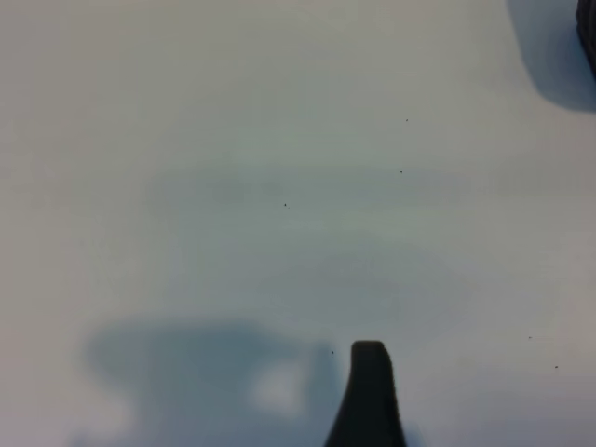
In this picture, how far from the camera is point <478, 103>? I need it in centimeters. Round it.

39

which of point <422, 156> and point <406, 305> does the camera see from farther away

point <422, 156>

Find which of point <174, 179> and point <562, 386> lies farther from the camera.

point <174, 179>

